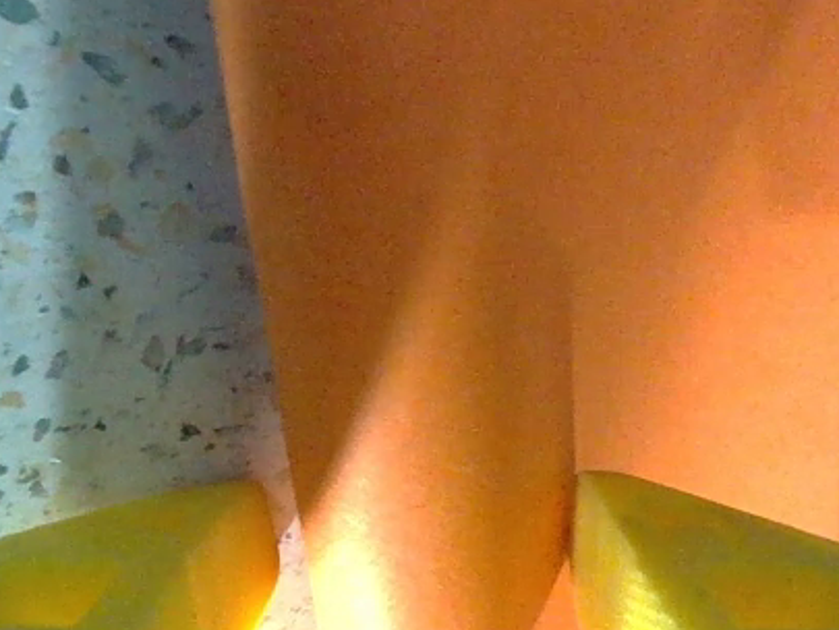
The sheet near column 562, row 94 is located 5.1 centimeters from the end effector's fingertips.
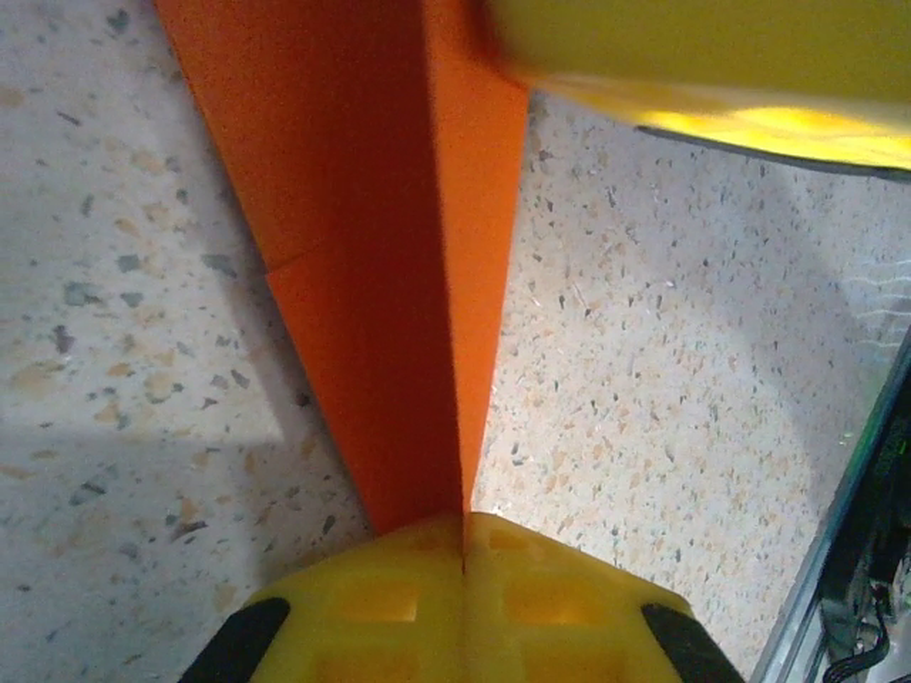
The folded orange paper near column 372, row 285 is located 4.7 centimeters from the end effector's fingertips.
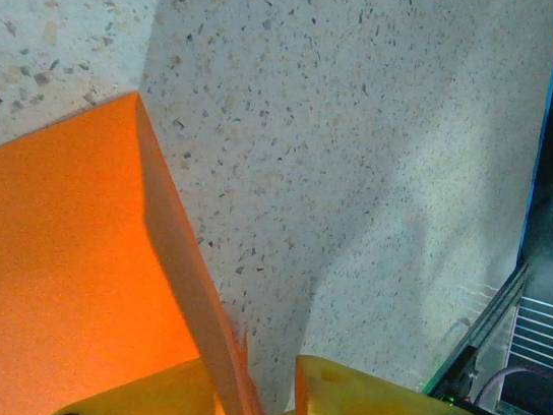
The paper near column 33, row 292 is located 6.7 centimeters from the end effector's fingertips.
